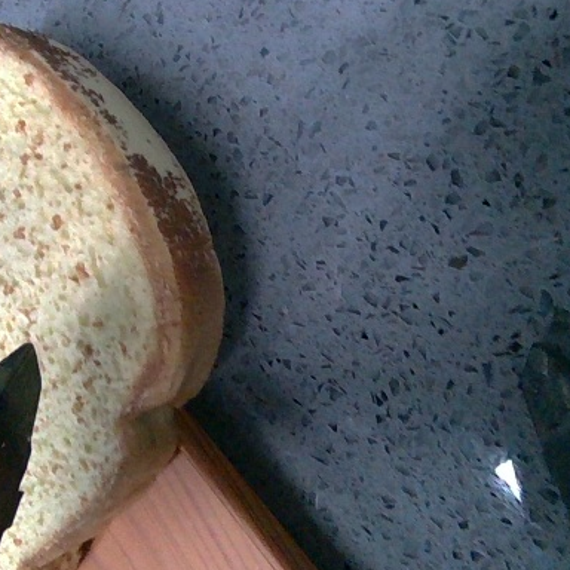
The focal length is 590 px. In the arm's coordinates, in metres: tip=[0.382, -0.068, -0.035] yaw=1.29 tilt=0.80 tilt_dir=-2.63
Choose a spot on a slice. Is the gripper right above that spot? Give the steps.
Slice: pixel (34, 215)
Where the gripper would land: (333, 338)
Error right in the picture ≈ -0.047 m
Error up in the picture ≈ 0.024 m
Picture right, in the arm's axes = (cos(yaw), sin(yaw)) = (cos(1.29), sin(1.29)) = (0.277, 0.961)
Picture up, in the arm's axes = (-sin(yaw), cos(yaw)) = (-0.961, 0.277)
Move = error right · picture right + error up · picture up = -0.047 · (0.277, 0.961) + 0.024 · (-0.961, 0.277) = (-0.036, -0.039) m
New position = tip + move = (0.382, -0.068) + (-0.036, -0.039) = (0.346, -0.107) m
Distance to move = √((-0.036)² + (-0.039)²) = 0.053 m
Lined up (within 0.02 m)? 0.053 ≥ 0.02, so no
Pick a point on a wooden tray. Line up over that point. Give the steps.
Wooden tray: pixel (199, 523)
Where the gripper would land: (333, 338)
Error right in the picture ≈ -0.033 m
Error up in the picture ≈ -0.047 m
Picture right, in the arm's axes = (cos(yaw), sin(yaw)) = (cos(1.29), sin(1.29)) = (0.277, 0.961)
Picture up, in the arm's axes = (-sin(yaw), cos(yaw)) = (-0.961, 0.277)
Move = error right · picture right + error up · picture up = -0.033 · (0.277, 0.961) + (-0.047) · (-0.961, 0.277) = (0.036, -0.045) m
New position = tip + move = (0.382, -0.068) + (0.036, -0.045) = (0.418, -0.113) m
Distance to move = √(0.036² + (-0.045)²) = 0.058 m
Lined up before moving (within 0.02 m)? 0.058 ≥ 0.02, so no
